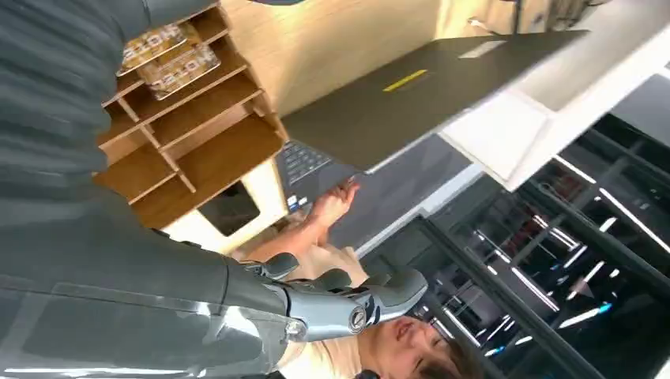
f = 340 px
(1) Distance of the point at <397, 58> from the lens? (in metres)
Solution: 0.609 m.
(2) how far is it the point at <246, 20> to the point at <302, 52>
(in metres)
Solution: 0.098 m.
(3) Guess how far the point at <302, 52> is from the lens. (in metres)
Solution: 0.482 m.
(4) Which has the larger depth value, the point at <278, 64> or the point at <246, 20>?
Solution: The point at <278, 64>.
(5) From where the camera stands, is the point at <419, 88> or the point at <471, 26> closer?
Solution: The point at <419, 88>.
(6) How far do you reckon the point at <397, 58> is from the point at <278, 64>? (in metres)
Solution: 0.244 m.
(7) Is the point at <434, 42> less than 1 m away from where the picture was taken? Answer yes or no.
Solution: Yes.
